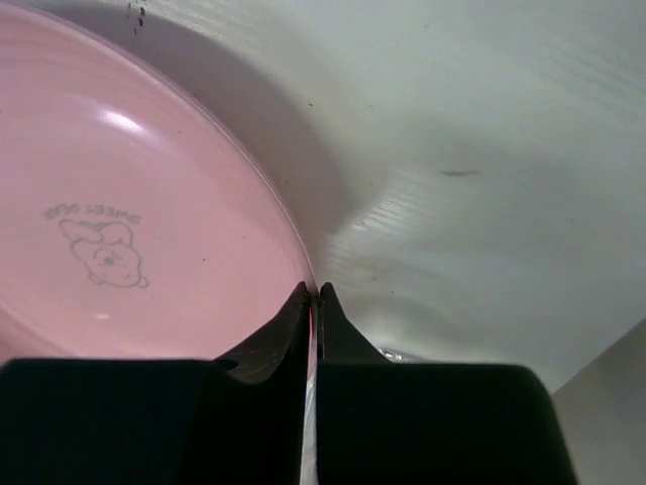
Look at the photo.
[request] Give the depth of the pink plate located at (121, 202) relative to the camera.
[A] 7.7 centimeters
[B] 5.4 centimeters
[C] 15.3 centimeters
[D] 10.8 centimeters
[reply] [C] 15.3 centimeters
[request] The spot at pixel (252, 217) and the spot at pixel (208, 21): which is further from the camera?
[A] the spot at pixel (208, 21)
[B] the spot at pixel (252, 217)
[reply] [B] the spot at pixel (252, 217)
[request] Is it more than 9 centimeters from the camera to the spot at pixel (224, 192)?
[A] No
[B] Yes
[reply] [B] Yes
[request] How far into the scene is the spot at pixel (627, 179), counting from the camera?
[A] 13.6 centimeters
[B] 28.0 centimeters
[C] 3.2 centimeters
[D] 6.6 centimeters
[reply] [A] 13.6 centimeters
